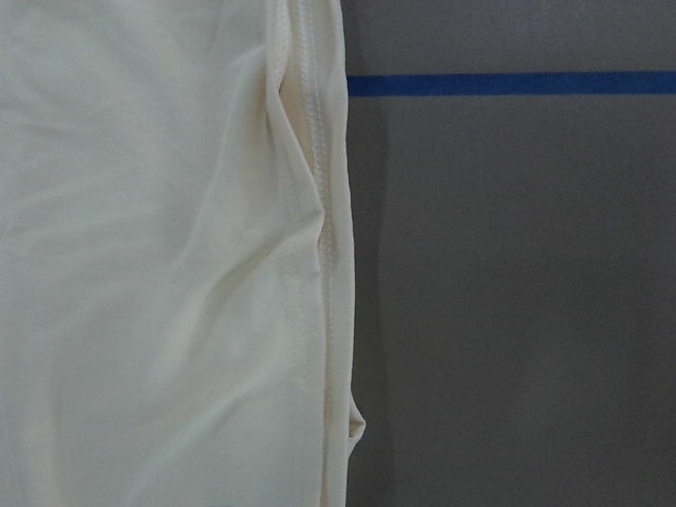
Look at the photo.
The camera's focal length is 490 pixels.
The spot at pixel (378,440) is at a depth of 240 mm.
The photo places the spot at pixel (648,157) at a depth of 217 mm.
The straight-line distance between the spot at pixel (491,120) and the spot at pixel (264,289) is 135 mm.
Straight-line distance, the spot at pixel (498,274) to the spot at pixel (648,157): 83 mm.
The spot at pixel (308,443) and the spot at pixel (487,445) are 86 mm apart.
